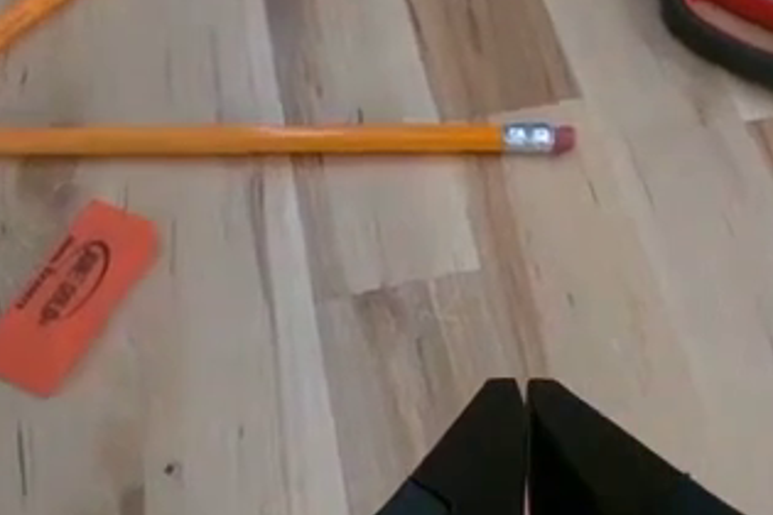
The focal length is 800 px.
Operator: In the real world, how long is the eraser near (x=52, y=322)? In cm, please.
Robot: 4.9
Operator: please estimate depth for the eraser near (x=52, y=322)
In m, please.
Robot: 0.191
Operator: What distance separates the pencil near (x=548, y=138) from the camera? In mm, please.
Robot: 220
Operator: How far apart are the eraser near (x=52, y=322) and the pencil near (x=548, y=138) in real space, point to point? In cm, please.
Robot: 13.5
